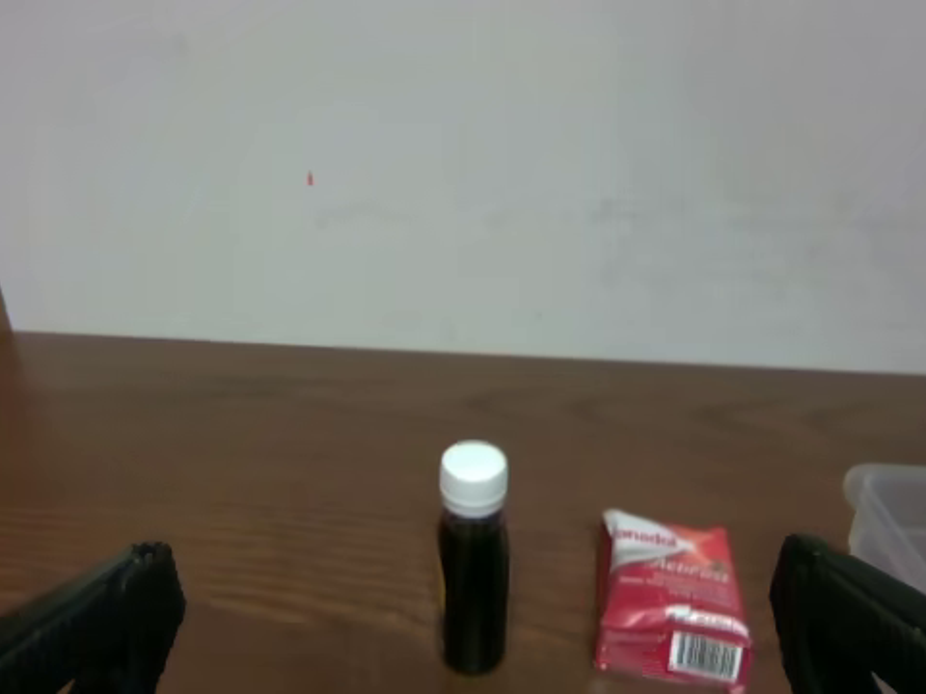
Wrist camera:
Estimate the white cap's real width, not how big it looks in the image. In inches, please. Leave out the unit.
1.1
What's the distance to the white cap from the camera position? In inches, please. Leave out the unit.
10.7
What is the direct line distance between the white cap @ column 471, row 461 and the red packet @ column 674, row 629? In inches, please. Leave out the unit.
5.1
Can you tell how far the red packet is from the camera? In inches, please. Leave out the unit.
11.6
